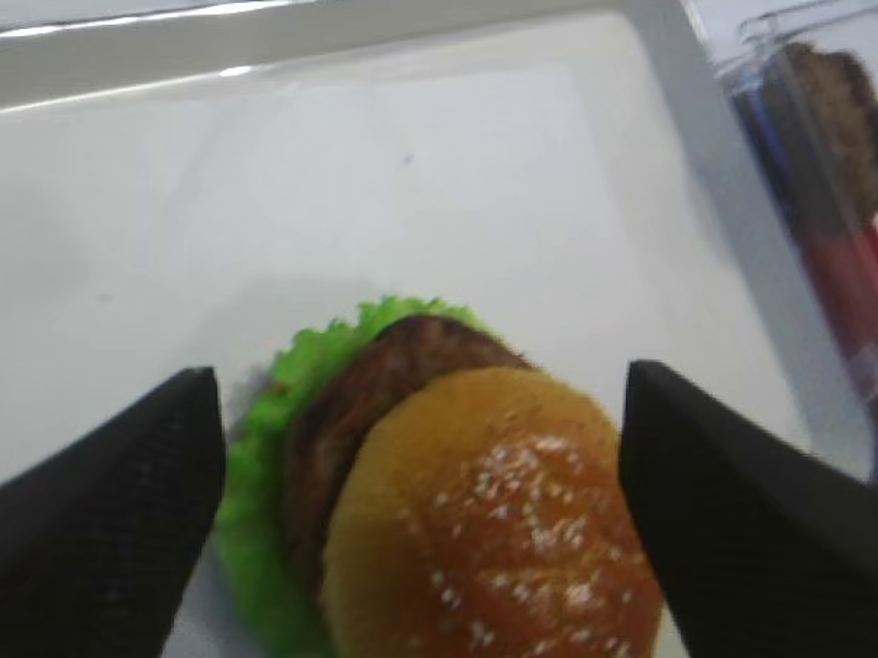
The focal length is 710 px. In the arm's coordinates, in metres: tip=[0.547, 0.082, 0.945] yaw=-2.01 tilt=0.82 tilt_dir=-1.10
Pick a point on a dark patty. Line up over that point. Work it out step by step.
Dark patty: pixel (371, 383)
Going straight down, the gripper lands at: (262, 444)
Gap right in the image ≈ 0.021 m
Gap up in the image ≈ 0.015 m
Image right, in the arm's axes = (cos(yaw), sin(yaw)) = (cos(-2.01), sin(-2.01)) = (-0.425, -0.905)
Image up, in the arm's axes = (-sin(yaw), cos(yaw)) = (0.905, -0.425)
Move = gap right × image right + gap up × image up = 0.021 × (-0.425, -0.905) + 0.015 × (0.905, -0.425) = (0.005, -0.025) m
New position = tip + move = (0.547, 0.082) + (0.005, -0.025) = (0.552, 0.057) m
Length of the move = √(0.005² + (-0.025)²) = 0.025 m
Lined up already (within 0.02 m)? 0.025 ≥ 0.02, so no
